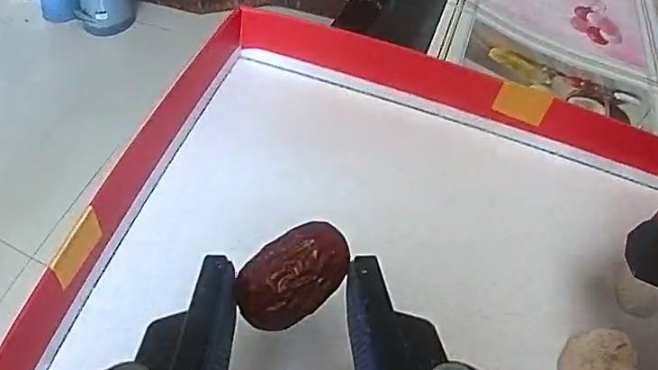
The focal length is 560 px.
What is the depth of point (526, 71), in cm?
29.6
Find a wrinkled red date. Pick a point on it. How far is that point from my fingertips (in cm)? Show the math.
Where the fingertips would meet: at (289, 272), depth ≈ 13.1 cm
Wrinkled red date: at (298, 268), depth ≈ 11.7 cm
Forward = object depth - fingertip depth = 11.7 - 13.1 = -1.4 cm
Right of the fingertips ≈ 0.2 cm
Down from the fingertips ≈ -0.4 cm
Straight-line distance = √(forward² + right² + down²) = √((-1.4)² + 0.2² + (-0.4)²) = 1.5 cm
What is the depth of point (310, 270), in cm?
11.8
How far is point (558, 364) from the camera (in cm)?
16.6
